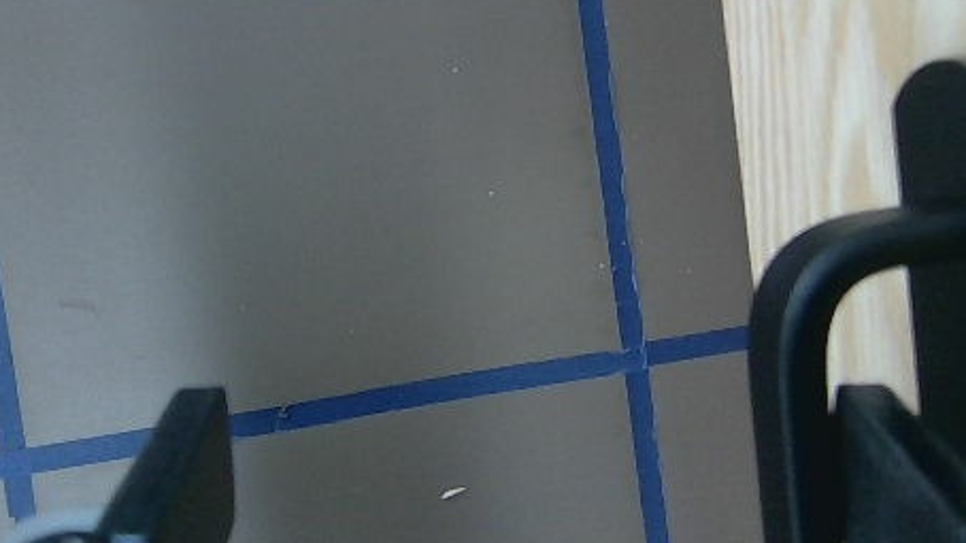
How far are the pincers' tips from the bar at [801, 475]?
1.7 in
